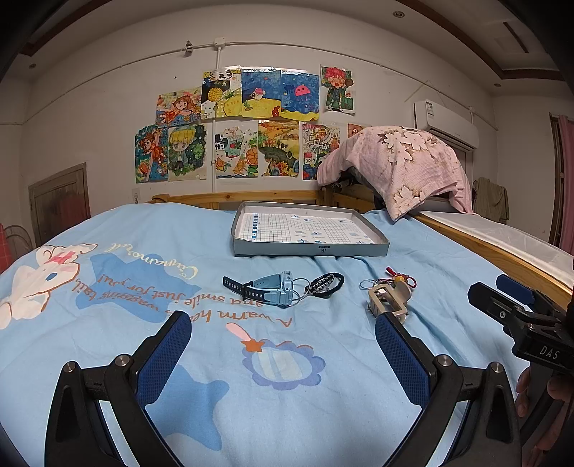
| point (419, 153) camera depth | 61.2 cm |
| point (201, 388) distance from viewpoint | 14.1 cm |
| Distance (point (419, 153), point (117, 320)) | 89.2 cm |
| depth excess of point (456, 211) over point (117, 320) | 54.0 cm |
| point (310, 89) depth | 113.9 cm |
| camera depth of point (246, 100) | 110.9 cm |
